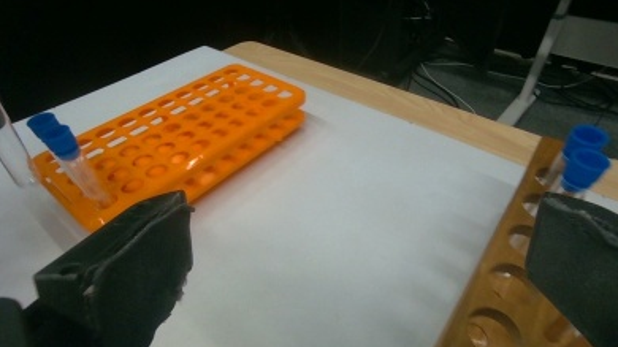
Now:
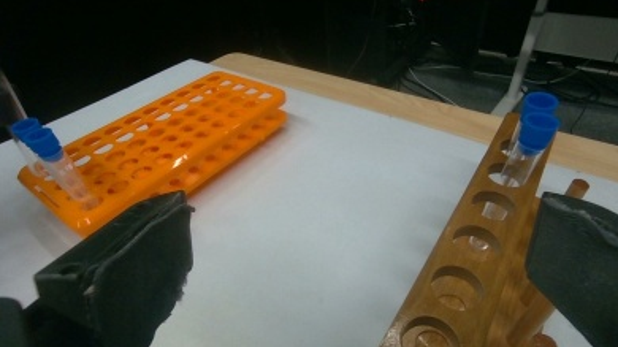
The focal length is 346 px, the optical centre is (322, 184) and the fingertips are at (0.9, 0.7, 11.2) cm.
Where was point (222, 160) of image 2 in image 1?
[238, 160]
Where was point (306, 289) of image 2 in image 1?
[322, 299]
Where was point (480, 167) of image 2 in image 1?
[516, 196]
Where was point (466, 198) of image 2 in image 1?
[501, 231]
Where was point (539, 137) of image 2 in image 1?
[587, 176]
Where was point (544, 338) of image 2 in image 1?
out of view
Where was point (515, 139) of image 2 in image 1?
[557, 171]
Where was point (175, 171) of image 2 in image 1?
[191, 171]
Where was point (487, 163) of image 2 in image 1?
[522, 193]
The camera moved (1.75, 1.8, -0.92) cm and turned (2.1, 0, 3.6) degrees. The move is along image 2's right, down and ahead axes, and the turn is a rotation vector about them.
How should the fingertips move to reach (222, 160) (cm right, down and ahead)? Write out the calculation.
Match in image 1: (238, 160)
Lens distortion: small
With the camera's turn undone = (238, 160) rotated by (-2.1, 0, -3.6) degrees = (237, 178)
Parallax in y = 178 - 160 = 18 px
Pixels from centre = 178 - 184 = -6 px
Depth = (focal length × move down - pixels from centre × move ahead) / parallax = (346 × 1.8 - (-6) × (-0.92)) / 18 = (622.8 - 5.52) / 18 = 617.28 / 18 = 34.3 cm
Right of the camera = (x - centre x) × depth / focal length = (222 - 322) × 34.3 / 346 = -9.9 cm
Down from the camera = (y - centre y) × depth / focal length = (160 - 184) × 34.3 / 346 = -2.4 cm
From the fingertips = (right, down, depth) - fingertips = (-9.9, -2.4, 34.3) - (0.9, 0.7, 11.2) = (-10.8, -3.1, 23.1) cm
Between the fingers? no
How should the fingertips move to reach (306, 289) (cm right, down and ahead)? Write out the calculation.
Match in image 1: (322, 299)
Lens distortion: small
With the camera's turn undone = (322, 299) rotated by (-2.1, 0, -3.6) degrees = (330, 313)
Parallax in x = 330 - 306 = 24 px
Pixels from centre = 330 - 322 = 8 px
Depth = (focal length × move right - pixels from centre × move ahead) / parallax = (346 × 1.75 - 8 × (-0.92)) / 24 = (605.5 - (-7.36)) / 24 = 612.86 / 24 = 25.5 cm
Right of the camera = (x - centre x) × depth / focal length = (306 - 322) × 25.5 / 346 = -1.2 cm
Down from the camera = (y - centre y) × depth / focal length = (289 - 184) × 25.5 / 346 = 7.7 cm
From the fingertips = (right, down, depth) - fingertips = (-1.2, 7.7, 25.5) - (0.9, 0.7, 11.2) = (-2.1, 7.0, 14.3) cm
Between the fingers? no
